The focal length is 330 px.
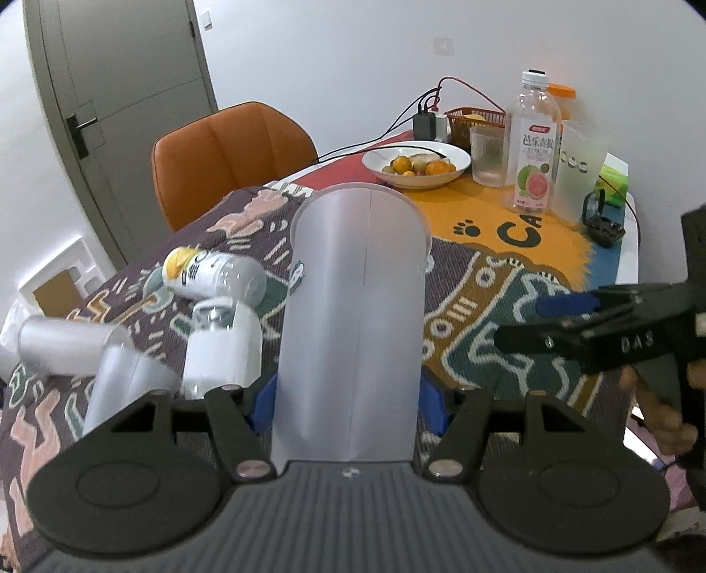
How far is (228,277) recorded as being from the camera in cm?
33.0

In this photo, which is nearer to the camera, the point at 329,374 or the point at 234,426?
the point at 234,426

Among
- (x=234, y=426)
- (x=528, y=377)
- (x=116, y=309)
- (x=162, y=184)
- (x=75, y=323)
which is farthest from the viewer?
(x=162, y=184)

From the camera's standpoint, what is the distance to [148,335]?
0.355 meters

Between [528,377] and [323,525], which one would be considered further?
[528,377]

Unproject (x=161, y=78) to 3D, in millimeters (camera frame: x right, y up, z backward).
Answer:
(-973, 1113, -1204)

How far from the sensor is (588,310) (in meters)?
0.226

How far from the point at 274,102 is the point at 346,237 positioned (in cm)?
140.8

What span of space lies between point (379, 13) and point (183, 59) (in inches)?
46.34

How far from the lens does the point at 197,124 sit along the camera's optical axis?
0.754 m

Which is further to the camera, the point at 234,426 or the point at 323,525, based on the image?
the point at 234,426

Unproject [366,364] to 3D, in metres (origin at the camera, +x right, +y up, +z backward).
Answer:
(0.006, -0.025, -0.117)

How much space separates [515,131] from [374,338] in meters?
0.443

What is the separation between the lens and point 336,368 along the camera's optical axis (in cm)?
11.6

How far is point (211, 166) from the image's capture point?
30.30 inches

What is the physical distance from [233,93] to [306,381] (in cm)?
172.7

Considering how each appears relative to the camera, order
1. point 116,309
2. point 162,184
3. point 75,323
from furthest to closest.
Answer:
point 162,184
point 116,309
point 75,323

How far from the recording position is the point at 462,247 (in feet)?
1.193

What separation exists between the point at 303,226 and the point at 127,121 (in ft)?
5.610

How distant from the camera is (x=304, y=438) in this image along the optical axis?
4.23 inches

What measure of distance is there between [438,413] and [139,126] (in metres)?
1.819

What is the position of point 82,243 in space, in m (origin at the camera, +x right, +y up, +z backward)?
(-1.350, 0.262, -1.227)

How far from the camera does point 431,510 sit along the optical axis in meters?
0.048
